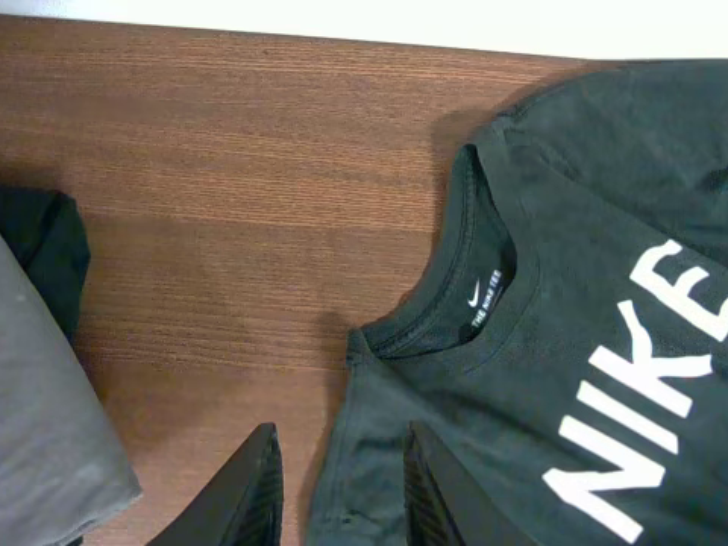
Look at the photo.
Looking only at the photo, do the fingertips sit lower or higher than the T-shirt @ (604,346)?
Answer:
Lower.
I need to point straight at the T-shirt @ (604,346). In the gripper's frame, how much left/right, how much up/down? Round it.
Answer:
Right by 19 cm and down by 13 cm.
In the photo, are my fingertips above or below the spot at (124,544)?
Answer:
Above.
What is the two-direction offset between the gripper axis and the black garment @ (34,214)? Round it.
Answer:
Left by 20 cm and down by 3 cm.
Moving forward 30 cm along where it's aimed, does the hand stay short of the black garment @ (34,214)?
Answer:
Nope.
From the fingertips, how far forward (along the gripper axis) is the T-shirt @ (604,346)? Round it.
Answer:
23 cm.
